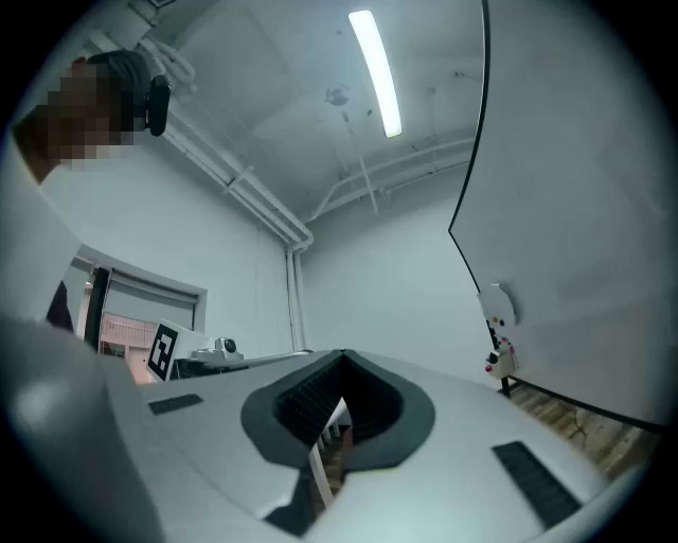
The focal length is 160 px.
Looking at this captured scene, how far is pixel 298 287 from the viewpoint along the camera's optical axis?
2.301 metres

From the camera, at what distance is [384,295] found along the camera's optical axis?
79.08 inches

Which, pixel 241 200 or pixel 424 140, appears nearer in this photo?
pixel 241 200

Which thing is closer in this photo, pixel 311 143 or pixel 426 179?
pixel 311 143

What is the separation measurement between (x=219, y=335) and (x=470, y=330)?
8.151 feet

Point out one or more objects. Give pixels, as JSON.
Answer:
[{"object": "box", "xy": [494, 363]}]

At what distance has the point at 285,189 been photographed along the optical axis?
7.628ft

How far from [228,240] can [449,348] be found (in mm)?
2651

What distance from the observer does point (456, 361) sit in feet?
4.706

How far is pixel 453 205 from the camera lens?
2.039 meters

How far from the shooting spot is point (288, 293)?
2.099 m

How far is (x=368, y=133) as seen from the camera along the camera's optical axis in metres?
1.741

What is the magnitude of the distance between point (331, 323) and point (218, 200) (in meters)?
2.009

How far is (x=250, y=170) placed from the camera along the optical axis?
1214 millimetres

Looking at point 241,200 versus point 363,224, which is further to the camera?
point 363,224

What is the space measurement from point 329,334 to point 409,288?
1.195 meters

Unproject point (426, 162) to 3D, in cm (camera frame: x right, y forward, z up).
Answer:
(136.4, 207.9, 175.6)

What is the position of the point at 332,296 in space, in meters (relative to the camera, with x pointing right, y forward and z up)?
(-0.122, 2.258, -0.334)
